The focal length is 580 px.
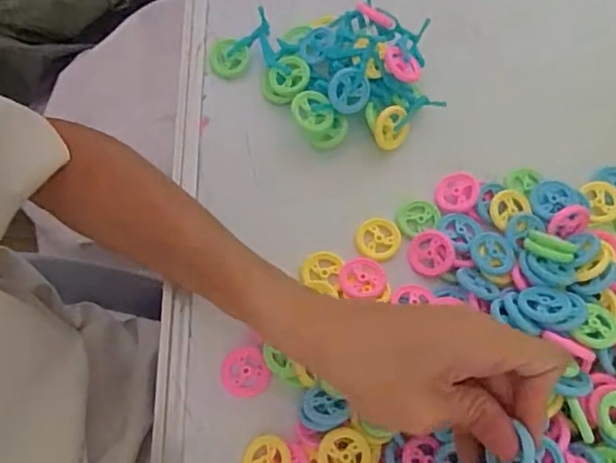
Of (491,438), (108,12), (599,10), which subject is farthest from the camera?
(108,12)

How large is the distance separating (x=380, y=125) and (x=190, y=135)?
0.445ft

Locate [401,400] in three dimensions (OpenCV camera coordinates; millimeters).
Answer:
(41, 73, 253)

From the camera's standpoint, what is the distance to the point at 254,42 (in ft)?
1.426

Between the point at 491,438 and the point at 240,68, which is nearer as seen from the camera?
the point at 491,438

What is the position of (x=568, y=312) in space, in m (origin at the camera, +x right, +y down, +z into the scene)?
(0.153, 0.048, 0.343)

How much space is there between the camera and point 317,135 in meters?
0.409

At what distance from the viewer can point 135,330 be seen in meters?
0.520

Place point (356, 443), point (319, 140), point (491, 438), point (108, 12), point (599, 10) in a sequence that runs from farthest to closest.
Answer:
point (108, 12)
point (599, 10)
point (319, 140)
point (356, 443)
point (491, 438)

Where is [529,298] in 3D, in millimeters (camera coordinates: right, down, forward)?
(134, 41, 353)

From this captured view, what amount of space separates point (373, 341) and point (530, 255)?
160 millimetres

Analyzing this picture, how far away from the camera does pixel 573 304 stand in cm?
34.8

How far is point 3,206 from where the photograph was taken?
32.2cm

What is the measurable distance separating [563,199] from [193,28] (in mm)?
302

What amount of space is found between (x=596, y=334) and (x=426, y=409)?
0.146 m

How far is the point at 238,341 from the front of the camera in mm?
358

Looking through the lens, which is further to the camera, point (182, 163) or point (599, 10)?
point (599, 10)

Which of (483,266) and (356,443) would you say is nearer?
(356,443)

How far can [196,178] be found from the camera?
0.431m

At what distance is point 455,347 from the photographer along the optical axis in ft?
0.837

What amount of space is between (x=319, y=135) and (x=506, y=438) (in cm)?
23.2

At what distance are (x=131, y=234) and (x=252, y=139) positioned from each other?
12.2 centimetres

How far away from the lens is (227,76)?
0.436 meters
